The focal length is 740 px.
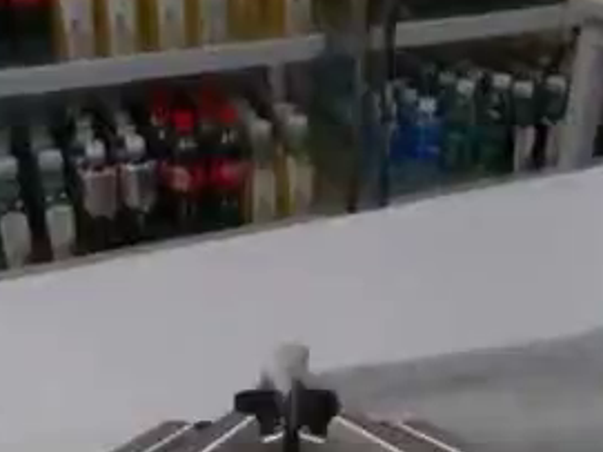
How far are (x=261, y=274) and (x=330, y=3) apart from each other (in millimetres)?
882

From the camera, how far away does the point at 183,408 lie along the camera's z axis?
0.33 meters

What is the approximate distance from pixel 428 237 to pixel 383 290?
0.235 ft

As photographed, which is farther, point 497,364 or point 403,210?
point 403,210

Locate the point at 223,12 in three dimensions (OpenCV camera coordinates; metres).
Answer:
(-0.127, -0.343, 1.171)

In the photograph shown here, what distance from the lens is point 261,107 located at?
4.604ft

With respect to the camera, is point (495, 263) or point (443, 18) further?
point (443, 18)

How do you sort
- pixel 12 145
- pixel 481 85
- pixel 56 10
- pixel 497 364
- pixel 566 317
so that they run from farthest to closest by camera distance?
pixel 481 85 > pixel 12 145 > pixel 56 10 > pixel 566 317 > pixel 497 364

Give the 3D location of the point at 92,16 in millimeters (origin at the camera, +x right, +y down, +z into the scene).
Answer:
(-321, -320, 1097)

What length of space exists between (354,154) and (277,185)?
6.27 inches

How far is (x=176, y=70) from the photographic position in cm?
115.1

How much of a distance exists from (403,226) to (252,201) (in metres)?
0.84

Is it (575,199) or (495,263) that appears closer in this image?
(495,263)

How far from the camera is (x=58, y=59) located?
110.4cm

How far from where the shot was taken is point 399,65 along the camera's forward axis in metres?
1.55

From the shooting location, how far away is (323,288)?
42.2 centimetres

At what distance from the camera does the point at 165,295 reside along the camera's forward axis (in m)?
0.41

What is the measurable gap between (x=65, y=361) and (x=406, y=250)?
21.6cm

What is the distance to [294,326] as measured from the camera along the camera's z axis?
0.39m

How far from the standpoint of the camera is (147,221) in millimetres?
1253

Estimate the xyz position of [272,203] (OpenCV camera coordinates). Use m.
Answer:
(-0.055, -0.040, 1.328)

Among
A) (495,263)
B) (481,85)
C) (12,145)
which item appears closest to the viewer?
(495,263)

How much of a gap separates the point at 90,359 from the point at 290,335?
103mm
